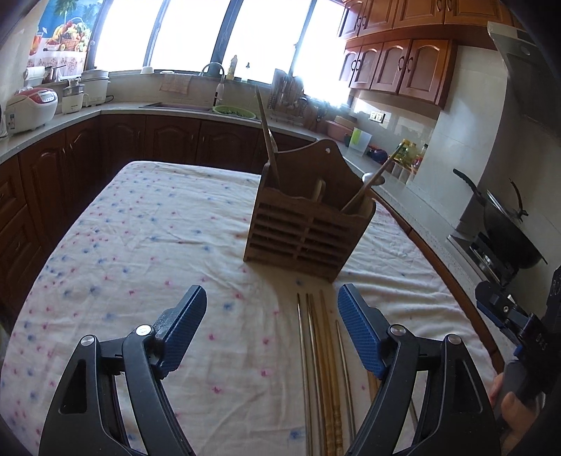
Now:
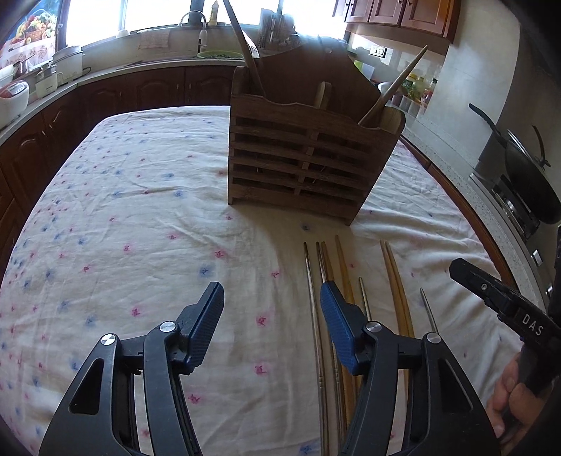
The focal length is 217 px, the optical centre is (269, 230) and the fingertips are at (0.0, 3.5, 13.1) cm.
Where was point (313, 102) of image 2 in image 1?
[312, 195]
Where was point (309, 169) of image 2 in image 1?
[305, 242]
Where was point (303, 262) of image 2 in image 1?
[295, 307]
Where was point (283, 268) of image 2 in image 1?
[281, 309]
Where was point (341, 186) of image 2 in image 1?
[327, 254]
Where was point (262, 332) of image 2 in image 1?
[266, 349]
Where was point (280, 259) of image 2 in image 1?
[280, 303]
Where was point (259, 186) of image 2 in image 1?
[268, 251]
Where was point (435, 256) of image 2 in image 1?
[402, 307]
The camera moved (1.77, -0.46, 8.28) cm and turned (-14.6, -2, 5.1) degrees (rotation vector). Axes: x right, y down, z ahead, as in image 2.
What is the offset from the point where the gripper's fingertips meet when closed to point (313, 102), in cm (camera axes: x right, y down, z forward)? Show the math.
Match in image 1: (312, 195)
Lens distortion: too large to triangulate
Estimated depth ≈ 18.2 cm
Right of the camera ≈ 4.3 cm
Down from the camera ≈ -12.4 cm
Offset = (right, down, depth) − fingertips = (4.3, -12.4, 18.2) − (0.0, 3.5, 13.1) = (4.3, -15.9, 5.1) cm
Would closing now pinch that exact spot? no
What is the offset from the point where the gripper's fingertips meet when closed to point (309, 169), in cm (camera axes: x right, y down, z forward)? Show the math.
Match in image 1: (305, 242)
Lens distortion: too large to triangulate
Estimated depth ≈ 19.0 cm
Right of the camera ≈ 3.6 cm
Down from the camera ≈ -5.5 cm
Offset = (right, down, depth) − fingertips = (3.6, -5.5, 19.0) − (0.0, 3.5, 13.1) = (3.6, -9.0, 5.9) cm
Would closing now pinch that exact spot? no
